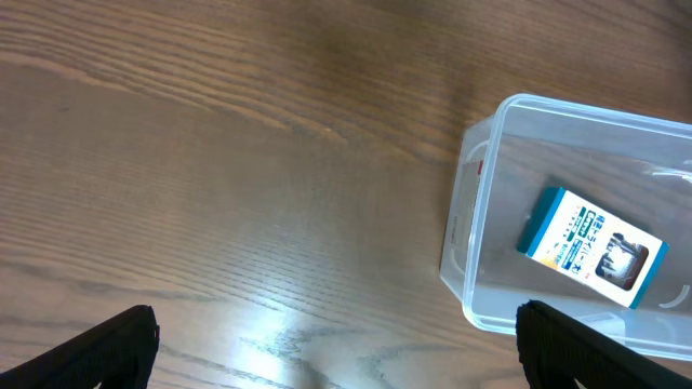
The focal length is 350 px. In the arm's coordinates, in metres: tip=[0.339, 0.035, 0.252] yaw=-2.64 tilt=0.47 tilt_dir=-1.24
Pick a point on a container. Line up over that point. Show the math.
Container: pixel (611, 155)
Where the gripper would land: (325, 228)
Error right in the image: about 0.308 m
Error up in the image: about 0.080 m
Image right, in the arm's axes = (cos(yaw), sin(yaw)) = (cos(-2.64), sin(-2.64)) = (-0.877, -0.481)
Image up, in the arm's axes = (-sin(yaw), cos(yaw)) = (0.481, -0.877)
Move = error right * image right + error up * image up = 0.308 * (-0.877, -0.481) + 0.080 * (0.481, -0.877) = (-0.232, -0.218) m
Goal = tip + move = (0.339, 0.035) + (-0.232, -0.218) = (0.107, -0.183) m
Length of the move = sqrt((-0.232)^2 + (-0.218)^2) = 0.318 m
Already lined up (within 0.02 m)? 0.318 >= 0.02, so no
